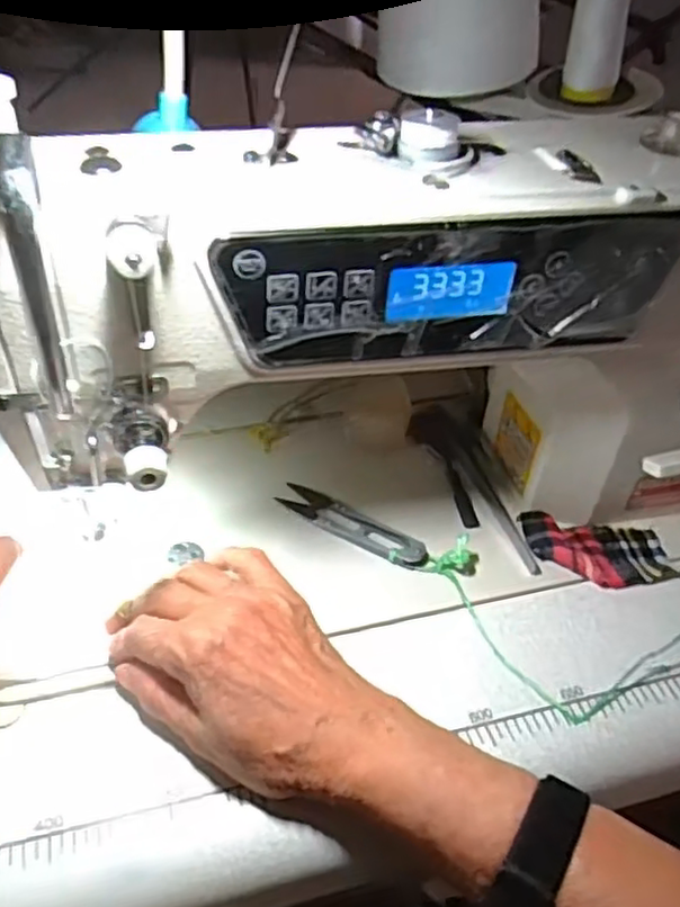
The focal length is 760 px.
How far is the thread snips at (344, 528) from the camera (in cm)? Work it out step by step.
Edges: (276, 496), (422, 567)
Real span ≈ 9.7 cm
Span in pixels = √((422 - 276)² + (567 - 496)²) = 162 px
Depth = focal length × real span / span in pixels = 760 × 9.7 / 162 = 45.5 cm
